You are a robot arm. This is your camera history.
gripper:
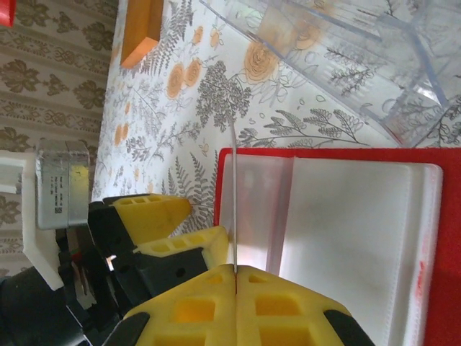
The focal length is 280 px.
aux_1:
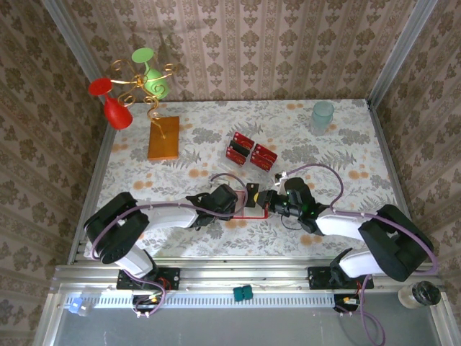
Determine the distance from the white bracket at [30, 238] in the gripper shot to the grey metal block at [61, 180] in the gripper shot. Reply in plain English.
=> Estimated: 33 millimetres.
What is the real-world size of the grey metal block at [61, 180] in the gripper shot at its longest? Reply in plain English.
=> That's around 46 millimetres.
